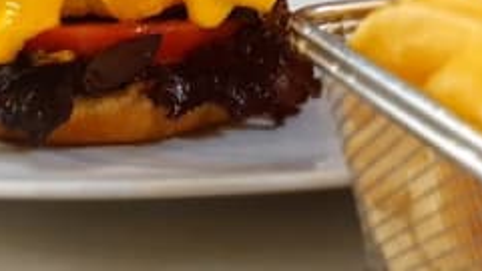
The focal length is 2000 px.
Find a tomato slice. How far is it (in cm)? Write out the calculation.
Position in the image: (127, 31)
Edge pixels: (25, 45), (235, 31)
Apparent span = √((235 - 25)² + (45 - 31)²) = 210 px
Real span ≈ 6.3 cm
Distance from the camera = focal length · real span / apparent span = 2000 · 6.3 / 210 = 60.0 cm
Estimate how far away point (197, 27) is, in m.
0.608
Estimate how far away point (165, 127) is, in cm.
58.9
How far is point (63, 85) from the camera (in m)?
0.581
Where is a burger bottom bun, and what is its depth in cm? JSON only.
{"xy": [115, 121], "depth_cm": 58.5}
